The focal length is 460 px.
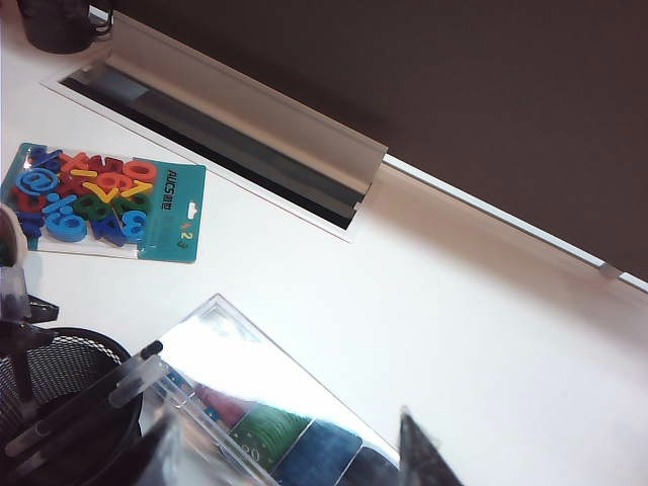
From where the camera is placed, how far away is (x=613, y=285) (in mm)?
577

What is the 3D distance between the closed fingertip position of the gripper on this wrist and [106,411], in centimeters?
20.5

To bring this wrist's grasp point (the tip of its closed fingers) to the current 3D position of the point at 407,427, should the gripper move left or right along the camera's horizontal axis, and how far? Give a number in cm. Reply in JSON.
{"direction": "right", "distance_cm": 7.4}

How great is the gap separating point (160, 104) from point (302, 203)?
0.702 feet

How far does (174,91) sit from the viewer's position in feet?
1.89

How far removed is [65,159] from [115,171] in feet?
0.15

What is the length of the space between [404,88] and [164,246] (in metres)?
0.30

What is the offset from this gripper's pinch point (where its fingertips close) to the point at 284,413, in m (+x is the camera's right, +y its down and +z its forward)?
(-0.024, 0.087, 0.238)

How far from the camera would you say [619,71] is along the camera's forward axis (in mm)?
416

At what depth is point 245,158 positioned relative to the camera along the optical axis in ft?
1.76

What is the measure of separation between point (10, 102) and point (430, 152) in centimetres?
46.7

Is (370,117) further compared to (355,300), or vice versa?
(370,117)

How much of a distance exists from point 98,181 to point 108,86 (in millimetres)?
169

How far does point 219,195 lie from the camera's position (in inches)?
19.31

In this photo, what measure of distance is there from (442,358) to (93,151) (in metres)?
0.41

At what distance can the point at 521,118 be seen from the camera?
48.1 cm

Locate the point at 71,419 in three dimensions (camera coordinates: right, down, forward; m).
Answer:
(-0.149, 0.103, 0.266)

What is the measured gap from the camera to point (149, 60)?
57.2cm

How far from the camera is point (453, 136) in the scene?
524 millimetres

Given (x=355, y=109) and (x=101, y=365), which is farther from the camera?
(x=355, y=109)

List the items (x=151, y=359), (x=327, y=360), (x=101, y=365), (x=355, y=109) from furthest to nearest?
(x=355, y=109)
(x=327, y=360)
(x=101, y=365)
(x=151, y=359)

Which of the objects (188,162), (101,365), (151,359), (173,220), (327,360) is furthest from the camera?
(188,162)

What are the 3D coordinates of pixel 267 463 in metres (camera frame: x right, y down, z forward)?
(-0.042, 0.150, 0.313)

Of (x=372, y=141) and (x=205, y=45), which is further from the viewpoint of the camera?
(x=205, y=45)

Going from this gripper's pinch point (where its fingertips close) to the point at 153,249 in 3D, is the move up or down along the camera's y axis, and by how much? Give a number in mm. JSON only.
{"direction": "up", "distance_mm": 30}

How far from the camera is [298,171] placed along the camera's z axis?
548mm

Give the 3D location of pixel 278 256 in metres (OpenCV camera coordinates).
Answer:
(-0.051, 0.015, 0.463)
